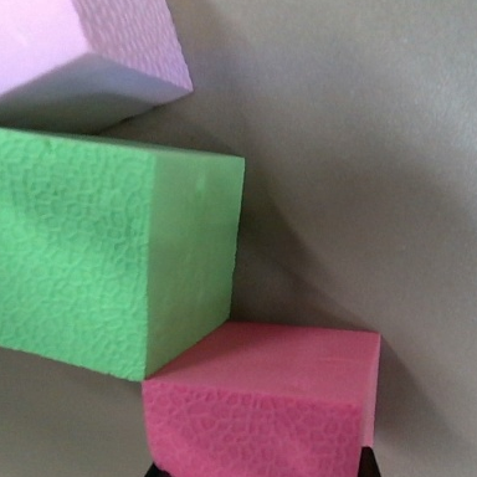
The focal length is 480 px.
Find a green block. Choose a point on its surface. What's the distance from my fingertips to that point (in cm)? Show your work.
Where the fingertips would meet: at (266, 468), depth ≈ 16.4 cm
Green block: at (95, 242), depth ≈ 11.8 cm
Ahead = object depth − fingertip depth = 11.8 − 16.4 = -4.6 cm
Right of the fingertips ≈ -3.9 cm
Down from the fingertips ≈ -7.2 cm
Distance = √(ahead² + right² + down²) = √((-4.6)² + (-3.9)² + (-7.2)²) = 9.4 cm
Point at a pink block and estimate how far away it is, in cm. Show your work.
Pixel: (258, 415)
Edge pixels: (149, 445), (357, 462)
Size in the image = √((357 − 149)² + (462 − 445)²) = 209 px
True size ≈ 5.7 cm
Depth = focal length × true size / size in the image = 480 × 5.7 / 209 = 13.1 cm
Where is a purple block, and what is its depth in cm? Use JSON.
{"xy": [65, 62], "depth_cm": 11.4}
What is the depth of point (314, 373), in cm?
13.7
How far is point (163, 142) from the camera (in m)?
0.172
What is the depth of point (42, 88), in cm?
12.3
